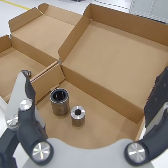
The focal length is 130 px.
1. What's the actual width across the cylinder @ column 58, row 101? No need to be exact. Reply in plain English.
I'd put it at 5 cm.
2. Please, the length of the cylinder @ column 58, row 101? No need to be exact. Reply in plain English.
I make the cylinder @ column 58, row 101 about 8 cm.
